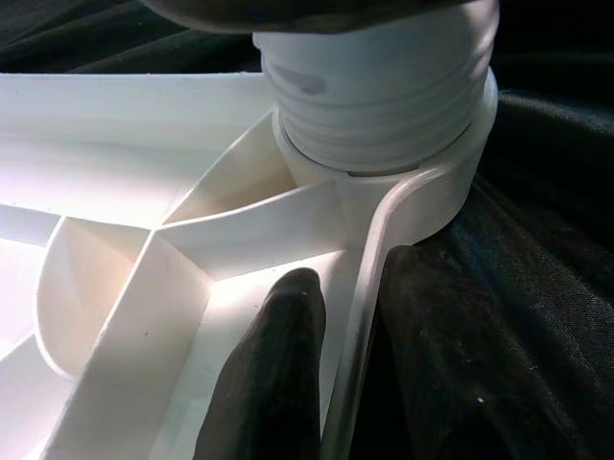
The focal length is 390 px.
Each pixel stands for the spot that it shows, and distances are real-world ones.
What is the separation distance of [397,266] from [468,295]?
17 mm

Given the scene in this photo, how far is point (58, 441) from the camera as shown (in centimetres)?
9.4

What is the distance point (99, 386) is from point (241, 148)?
8.2 centimetres

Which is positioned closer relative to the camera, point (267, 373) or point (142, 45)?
point (267, 373)

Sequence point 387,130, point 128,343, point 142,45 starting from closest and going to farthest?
point 387,130 → point 128,343 → point 142,45

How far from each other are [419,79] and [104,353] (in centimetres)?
10.5

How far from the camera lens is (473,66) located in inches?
3.02

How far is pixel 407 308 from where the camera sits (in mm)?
71

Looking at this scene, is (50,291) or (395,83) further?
(50,291)

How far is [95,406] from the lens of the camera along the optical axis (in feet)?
0.336

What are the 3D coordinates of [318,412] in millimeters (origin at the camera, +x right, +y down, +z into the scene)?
(1, 31, 66)

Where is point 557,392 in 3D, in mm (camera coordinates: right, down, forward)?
(59, 39, 92)

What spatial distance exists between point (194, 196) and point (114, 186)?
0.321 ft

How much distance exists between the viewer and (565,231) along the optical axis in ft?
0.363

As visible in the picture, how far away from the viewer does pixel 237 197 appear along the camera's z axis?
137mm

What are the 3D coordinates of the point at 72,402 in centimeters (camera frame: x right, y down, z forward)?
(-6.0, 4.3, 9.7)

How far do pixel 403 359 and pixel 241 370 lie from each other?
28 millimetres

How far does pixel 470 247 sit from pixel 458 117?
44 mm

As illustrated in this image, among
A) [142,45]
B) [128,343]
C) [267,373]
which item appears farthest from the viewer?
[142,45]

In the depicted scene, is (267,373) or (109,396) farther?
(109,396)

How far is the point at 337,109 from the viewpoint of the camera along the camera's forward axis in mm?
80

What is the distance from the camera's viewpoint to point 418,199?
3.83 inches

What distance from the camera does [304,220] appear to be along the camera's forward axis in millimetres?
116
